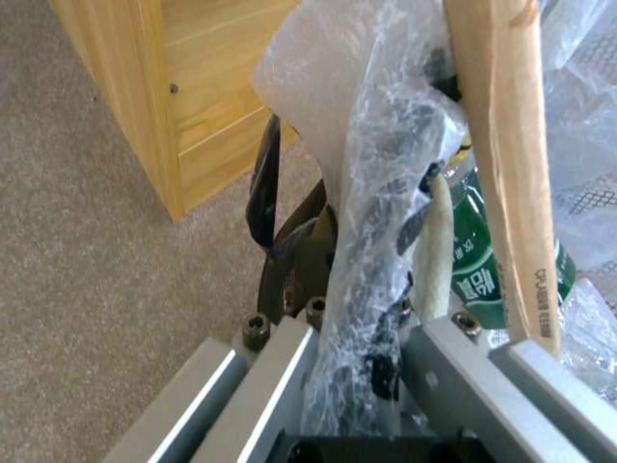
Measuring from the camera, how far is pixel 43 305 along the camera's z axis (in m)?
0.315

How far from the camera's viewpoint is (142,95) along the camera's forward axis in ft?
0.992

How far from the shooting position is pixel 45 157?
1.237 feet

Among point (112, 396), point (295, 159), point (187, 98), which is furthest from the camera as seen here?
point (295, 159)

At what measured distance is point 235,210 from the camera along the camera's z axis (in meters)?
0.415

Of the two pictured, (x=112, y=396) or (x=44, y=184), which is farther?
(x=44, y=184)

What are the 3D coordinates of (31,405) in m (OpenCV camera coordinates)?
(-0.249, 0.117, 0.281)

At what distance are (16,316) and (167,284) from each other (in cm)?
13.8

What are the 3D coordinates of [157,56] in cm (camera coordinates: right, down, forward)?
(-12.5, -11.1, 26.1)

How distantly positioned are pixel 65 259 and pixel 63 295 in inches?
1.26

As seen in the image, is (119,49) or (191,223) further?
(191,223)

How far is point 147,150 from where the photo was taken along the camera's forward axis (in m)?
0.354

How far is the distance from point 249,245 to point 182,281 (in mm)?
85

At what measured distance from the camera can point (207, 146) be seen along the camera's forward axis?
34.5cm

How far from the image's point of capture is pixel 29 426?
27.5 centimetres

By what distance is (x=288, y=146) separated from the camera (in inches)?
18.88

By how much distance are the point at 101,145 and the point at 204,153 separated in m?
0.161

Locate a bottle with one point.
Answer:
[479, 269]
